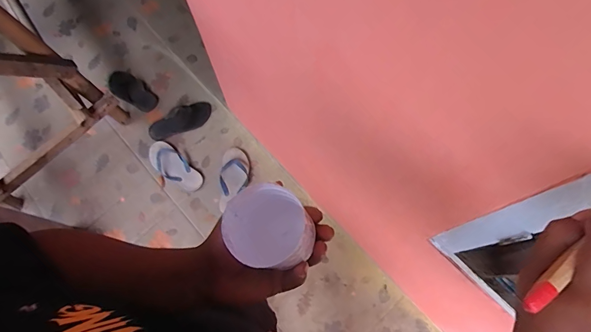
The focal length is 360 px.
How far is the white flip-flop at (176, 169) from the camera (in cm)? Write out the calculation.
Edge pixels: (151, 145), (196, 190)
Actual size ≈ 24.3 cm
Apparent size = √((196 - 151)² + (190 - 145)²) = 64 px
Depth = focal length · actual size / apparent size = 360 · 24.3 / 64 = 136.7 cm
